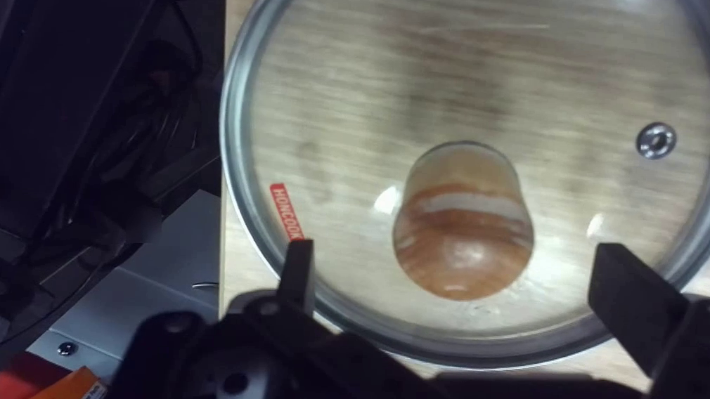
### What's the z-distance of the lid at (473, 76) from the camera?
around 18.0 cm

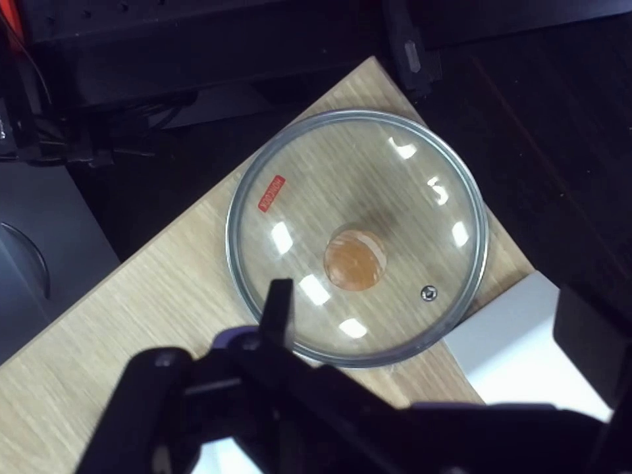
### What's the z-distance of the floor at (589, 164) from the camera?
around 113.3 cm

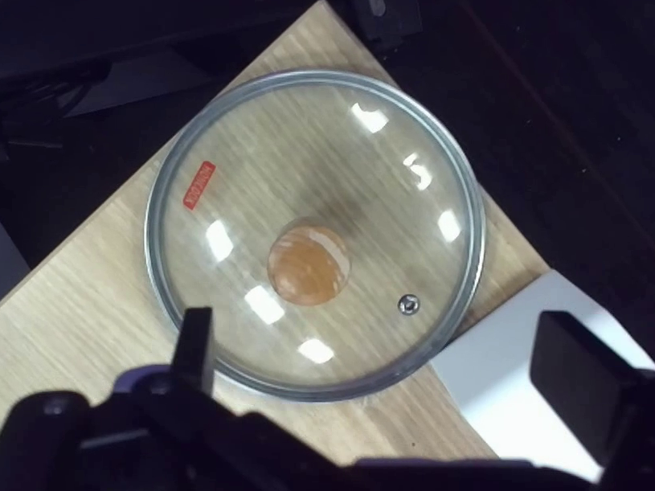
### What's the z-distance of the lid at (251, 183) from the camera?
around 31.3 cm

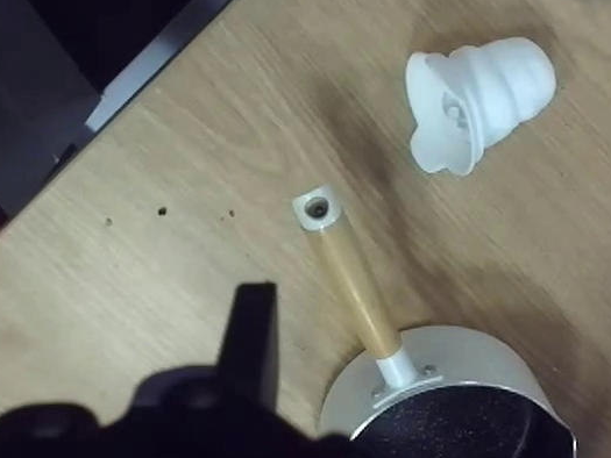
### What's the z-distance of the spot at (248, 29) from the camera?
around 51.8 cm

